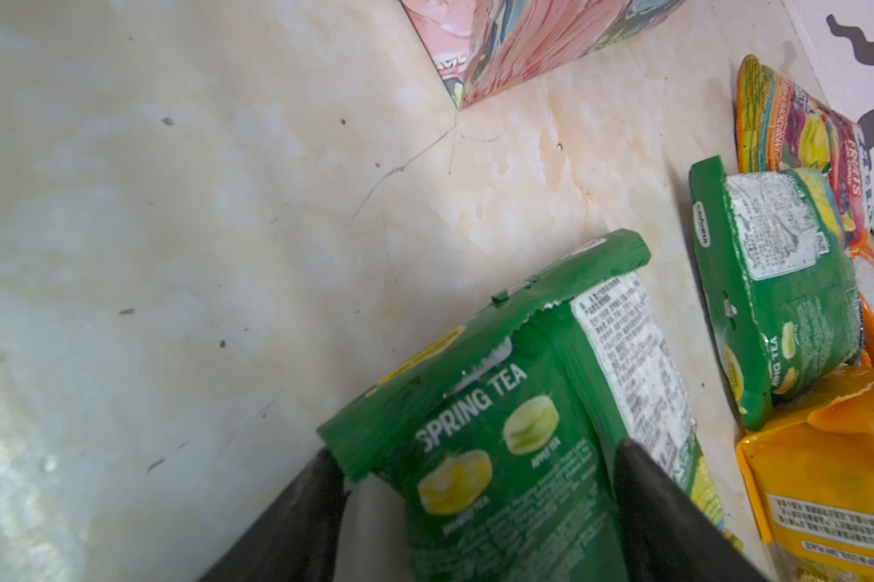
Prompt: Camera's view: is rightward or leftward the way to push the yellow packet @ (871, 489) so it ends up touching the green Spring Tea packet @ (515, 394)?
Options: rightward | leftward
Response: leftward

Prompt: With the camera's rightward direction counted as positive, is the sideways correction the gripper needs to line up with the yellow packet @ (871, 489) negative or positive?
Options: positive | negative
Response: positive

Prompt: Assuming the yellow packet @ (871, 489) and the green Spring Tea packet @ (515, 394) were identical in real size, which would cover more pixels, the yellow packet @ (871, 489) or the green Spring Tea packet @ (515, 394)?
Options: the green Spring Tea packet | the yellow packet
Response: the green Spring Tea packet

Prompt: If y increases upward from the bottom of the image, is the y of the green Spring Tea packet @ (515, 394) minus the y of the yellow packet @ (871, 489) positive or negative?
Options: positive | negative
Response: positive

